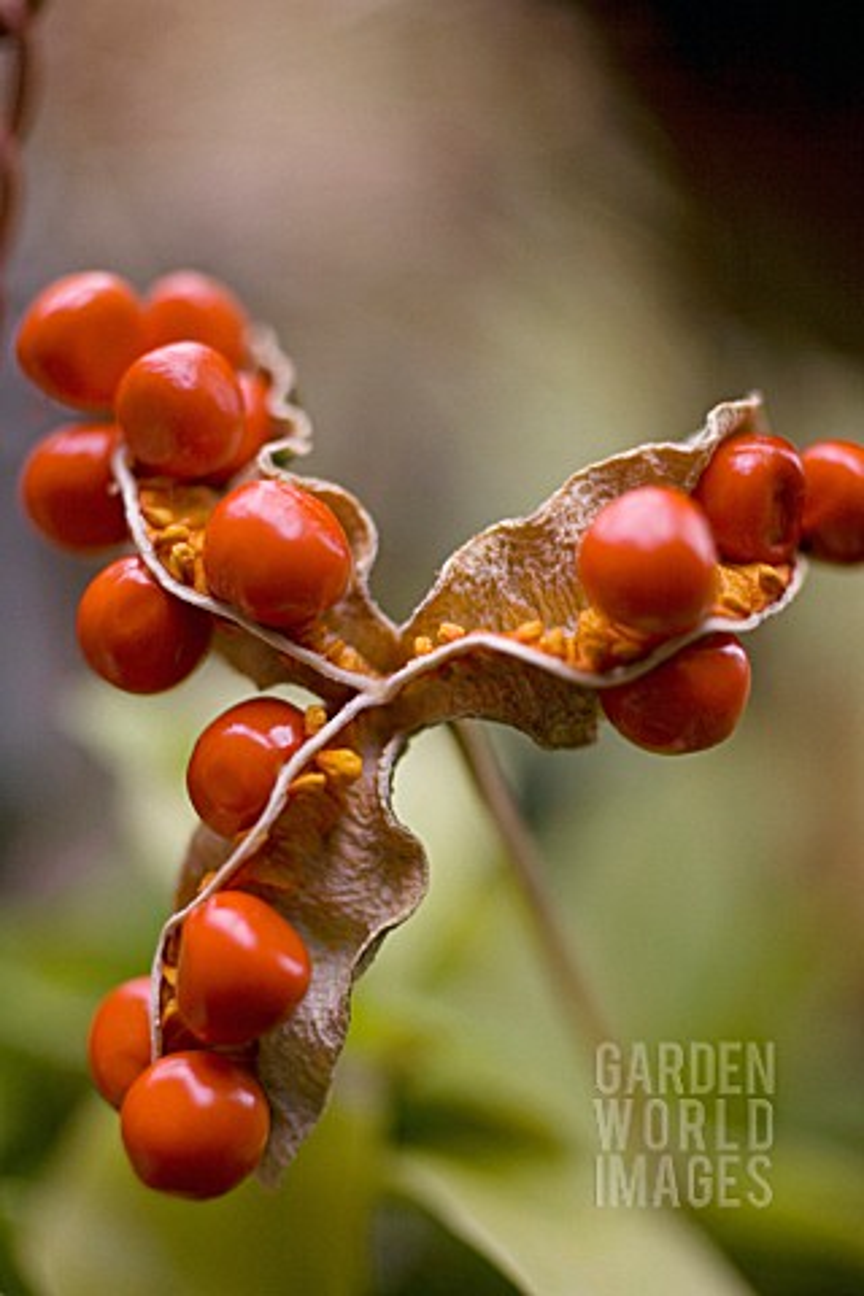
Relative to the camera, the brown dried husk at (409, 695) sits at a depth of 15 cm.
The glossy round berry at (649, 560) is at a depth of 13 cm.
The segment joining the seed cluster at (157, 643) and the glossy round berry at (649, 560) has a length of 3 cm.
The seed cluster at (157, 643) is at a depth of 15 cm.
Taking depth into account, the brown dried husk at (409, 695) and the spot at pixel (525, 660) are 1 cm apart.
Going straight from the spot at pixel (319, 989) to the spot at pixel (481, 652) covers 2 cm.
